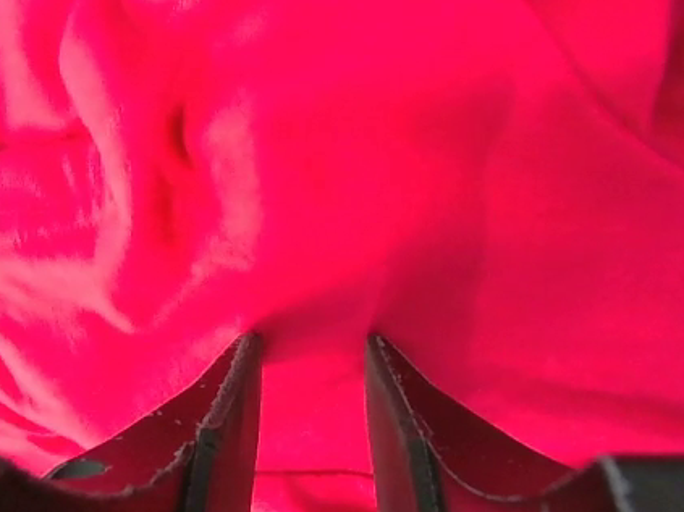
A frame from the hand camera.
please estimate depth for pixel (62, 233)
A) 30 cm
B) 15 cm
B)

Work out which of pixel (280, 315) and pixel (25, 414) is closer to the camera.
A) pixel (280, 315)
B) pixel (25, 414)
A)

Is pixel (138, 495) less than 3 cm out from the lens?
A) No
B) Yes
A)

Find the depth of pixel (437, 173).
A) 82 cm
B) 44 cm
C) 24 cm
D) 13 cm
D)

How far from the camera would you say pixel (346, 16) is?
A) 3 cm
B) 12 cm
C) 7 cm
B)

